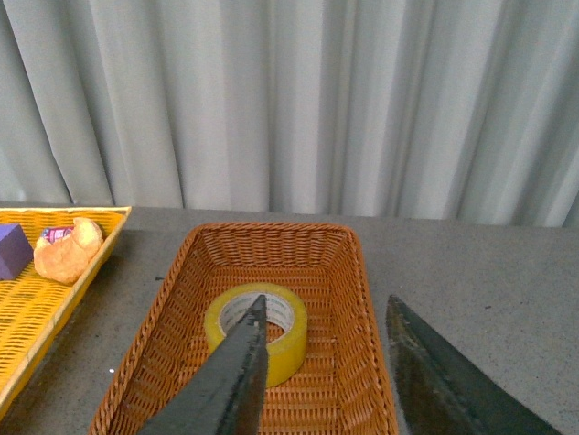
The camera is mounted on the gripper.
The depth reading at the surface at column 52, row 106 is 24 inches.
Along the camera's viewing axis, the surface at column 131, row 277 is 21 inches out.
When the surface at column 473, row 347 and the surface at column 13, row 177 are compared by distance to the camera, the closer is the surface at column 473, row 347.
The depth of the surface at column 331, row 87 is 24 inches.
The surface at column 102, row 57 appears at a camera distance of 22 inches.
